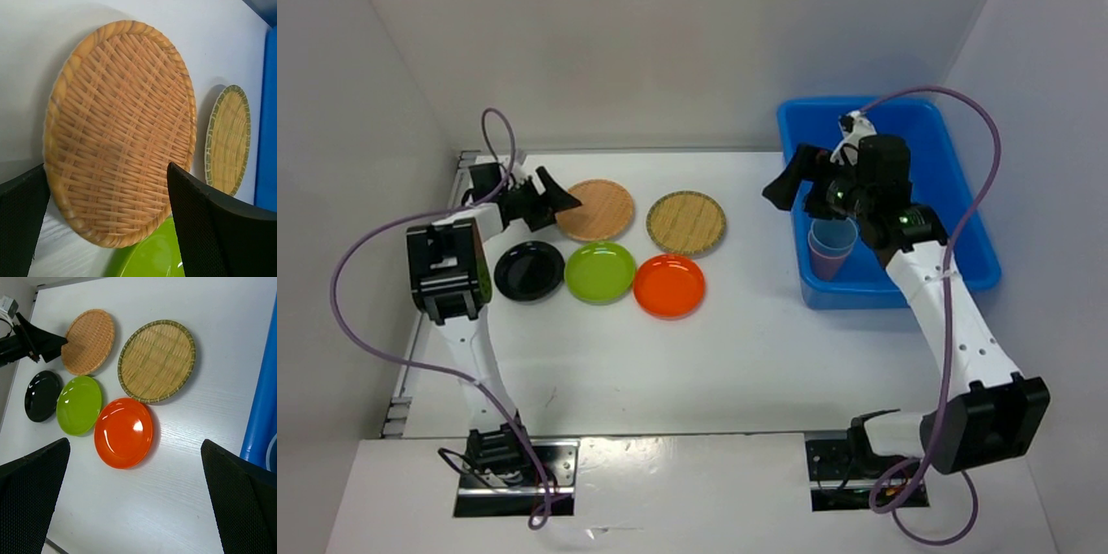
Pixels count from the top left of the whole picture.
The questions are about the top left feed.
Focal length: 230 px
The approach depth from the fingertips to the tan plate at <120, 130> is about 0.037 meters.
